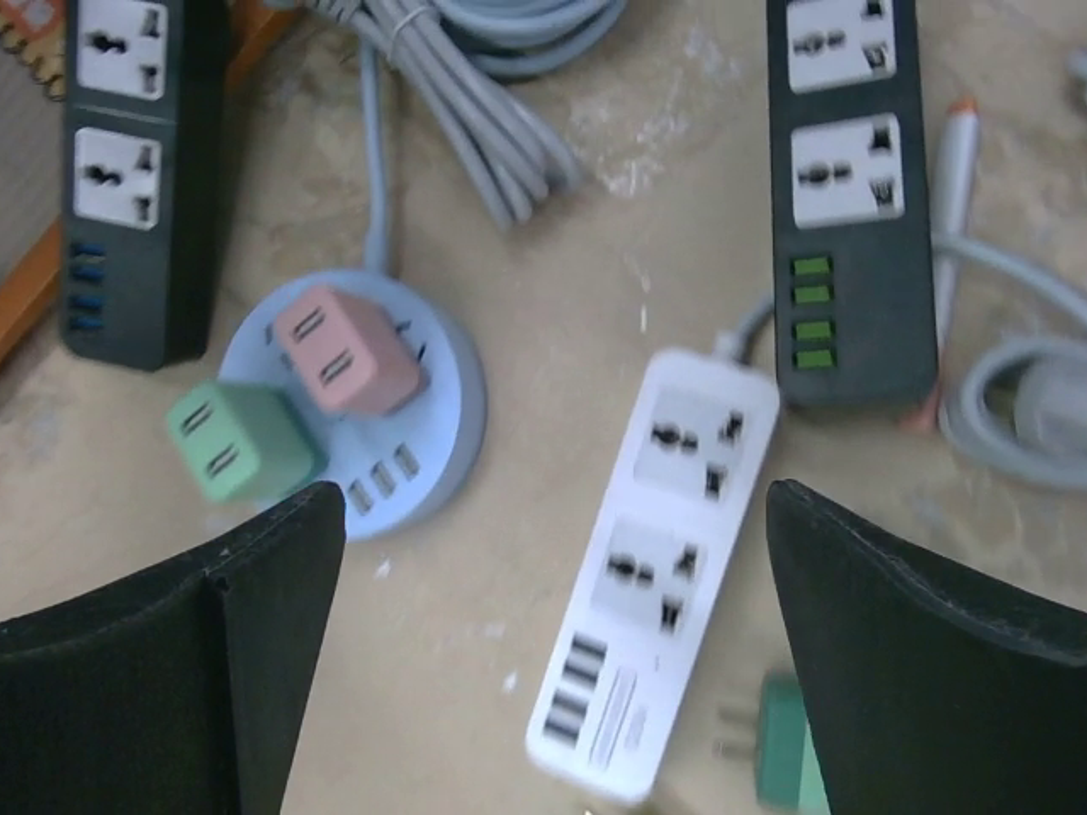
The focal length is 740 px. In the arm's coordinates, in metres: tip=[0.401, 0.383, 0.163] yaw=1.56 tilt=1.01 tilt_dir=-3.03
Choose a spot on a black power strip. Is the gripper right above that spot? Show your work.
Black power strip: pixel (846, 97)
Where the gripper would land: (623, 496)
Gap right in the image ≈ 0.080 m
Gap up in the image ≈ 0.133 m
Image right, in the arm's axes = (cos(yaw), sin(yaw)) = (cos(1.56), sin(1.56)) = (0.011, 1.000)
Image up, in the arm's axes = (-sin(yaw), cos(yaw)) = (-1.000, 0.011)
Move = gap right · image right + gap up · image up = 0.080 · (0.011, 1.000) + 0.133 · (-1.000, 0.011) = (-0.132, 0.081) m
Goal = tip + move = (0.401, 0.383) + (-0.132, 0.081) = (0.269, 0.464) m
Length of the move = √((-0.132)² + 0.081²) = 0.155 m
Lined up (within 0.02 m)? 0.155 ≥ 0.02, so no
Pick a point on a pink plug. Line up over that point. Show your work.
Pink plug: pixel (335, 331)
Where the gripper would land: (623, 496)
Gap right in the image ≈ -0.089 m
Gap up in the image ≈ 0.054 m
Image right, in the arm's axes = (cos(yaw), sin(yaw)) = (cos(1.56), sin(1.56)) = (0.011, 1.000)
Image up, in the arm's axes = (-sin(yaw), cos(yaw)) = (-1.000, 0.011)
Move = gap right · image right + gap up · image up = -0.089 · (0.011, 1.000) + 0.054 · (-1.000, 0.011) = (-0.055, -0.088) m
Goal = tip + move = (0.401, 0.383) + (-0.055, -0.088) = (0.346, 0.295) m
Length of the move = √((-0.055)² + (-0.088)²) = 0.104 m
Lined up before the move (within 0.02 m)? 0.104 ≥ 0.02, so no
